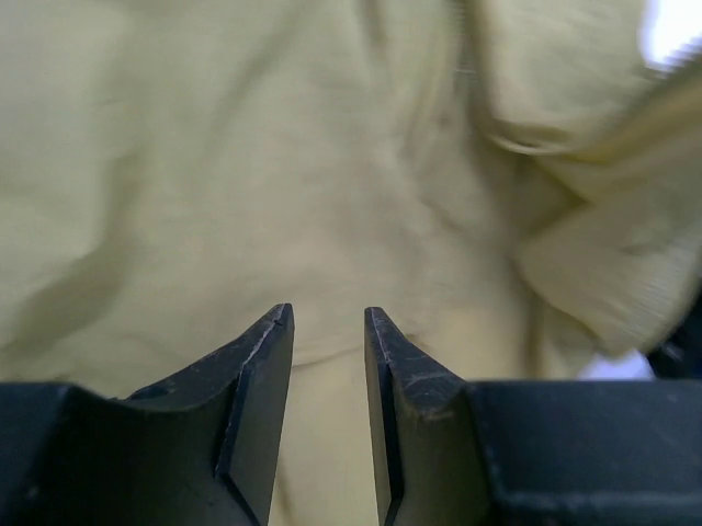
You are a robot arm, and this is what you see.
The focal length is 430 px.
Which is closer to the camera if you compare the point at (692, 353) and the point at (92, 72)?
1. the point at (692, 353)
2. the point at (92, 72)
2
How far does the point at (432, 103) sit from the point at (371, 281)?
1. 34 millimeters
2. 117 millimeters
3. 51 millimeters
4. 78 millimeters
2
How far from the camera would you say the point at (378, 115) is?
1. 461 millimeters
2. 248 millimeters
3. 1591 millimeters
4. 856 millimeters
2
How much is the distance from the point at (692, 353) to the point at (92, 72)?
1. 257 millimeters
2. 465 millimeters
2
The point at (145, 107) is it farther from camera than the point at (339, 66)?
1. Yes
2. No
2
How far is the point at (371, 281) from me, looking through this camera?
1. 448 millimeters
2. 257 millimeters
2
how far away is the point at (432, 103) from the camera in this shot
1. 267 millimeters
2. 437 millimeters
1
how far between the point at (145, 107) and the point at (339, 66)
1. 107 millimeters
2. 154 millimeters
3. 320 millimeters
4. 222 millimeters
1
